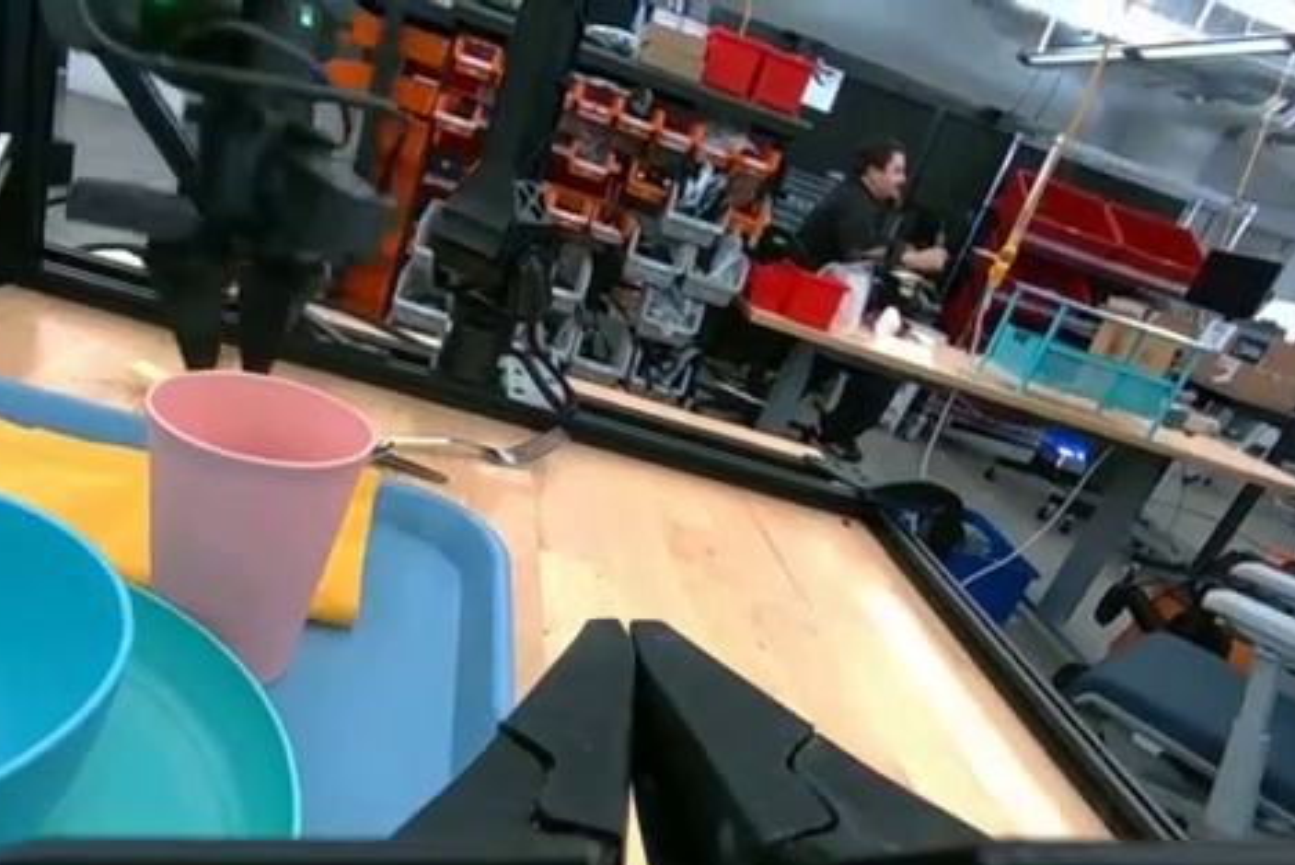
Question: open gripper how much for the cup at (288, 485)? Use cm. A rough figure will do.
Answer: I'd put it at 7 cm.

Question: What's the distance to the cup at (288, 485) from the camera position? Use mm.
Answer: 297 mm or so.

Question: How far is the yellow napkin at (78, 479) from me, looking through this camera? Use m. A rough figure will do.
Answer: Estimated at 0.44 m.

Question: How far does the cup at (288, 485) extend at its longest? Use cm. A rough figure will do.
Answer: About 10 cm, I think.

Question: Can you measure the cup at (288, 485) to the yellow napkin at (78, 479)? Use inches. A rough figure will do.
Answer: Close to 8 in.

